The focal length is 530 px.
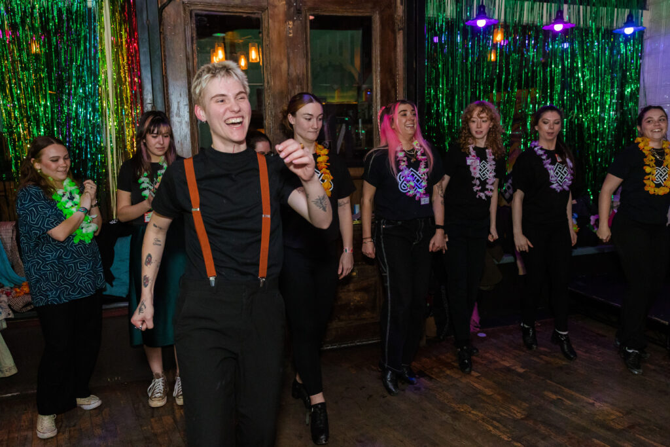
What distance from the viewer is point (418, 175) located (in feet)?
9.76

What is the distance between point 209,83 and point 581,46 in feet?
14.8

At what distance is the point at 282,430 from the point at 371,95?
2.53 meters

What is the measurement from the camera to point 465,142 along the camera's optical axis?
3.33 m

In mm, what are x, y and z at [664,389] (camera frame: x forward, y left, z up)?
(3039, -1878, -947)

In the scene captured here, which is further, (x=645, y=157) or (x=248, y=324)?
(x=645, y=157)

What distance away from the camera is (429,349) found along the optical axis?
12.2 ft

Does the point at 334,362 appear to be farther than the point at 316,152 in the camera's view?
Yes

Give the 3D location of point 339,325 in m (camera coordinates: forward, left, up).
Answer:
(3.71, -0.03, -0.71)

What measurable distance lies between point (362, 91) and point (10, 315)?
111 inches

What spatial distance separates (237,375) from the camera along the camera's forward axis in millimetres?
1688

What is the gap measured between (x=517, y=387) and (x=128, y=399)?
7.43ft

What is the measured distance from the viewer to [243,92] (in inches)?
66.9

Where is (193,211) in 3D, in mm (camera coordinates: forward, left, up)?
(1643, 436, 38)

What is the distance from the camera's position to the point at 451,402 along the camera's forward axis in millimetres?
2938

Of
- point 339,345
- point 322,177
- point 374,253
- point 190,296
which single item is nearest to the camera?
point 190,296

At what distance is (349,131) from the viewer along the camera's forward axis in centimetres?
415

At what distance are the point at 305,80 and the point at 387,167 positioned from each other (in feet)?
4.19

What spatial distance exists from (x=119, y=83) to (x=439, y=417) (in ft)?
9.63

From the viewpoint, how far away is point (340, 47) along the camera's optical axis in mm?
4008

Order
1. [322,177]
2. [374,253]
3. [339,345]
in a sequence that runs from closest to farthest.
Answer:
[322,177], [374,253], [339,345]

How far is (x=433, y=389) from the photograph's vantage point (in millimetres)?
3117
